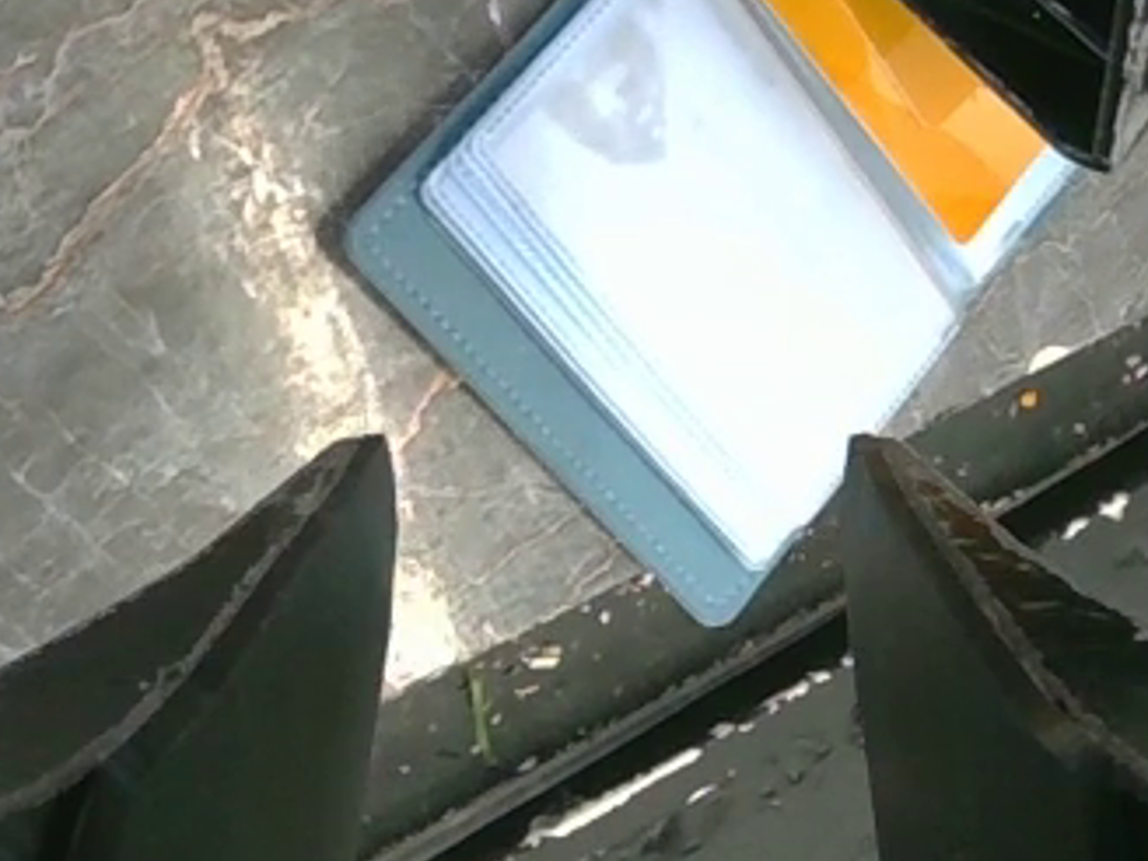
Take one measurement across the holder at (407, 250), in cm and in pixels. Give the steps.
Actual span ≈ 8.4 cm
Opposite edges: (518, 437), (838, 99)
Span in the image = √((838 - 518)² + (437 - 99)²) = 465 px
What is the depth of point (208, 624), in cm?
9.6
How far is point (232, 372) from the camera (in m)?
0.232
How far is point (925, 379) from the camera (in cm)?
30.3
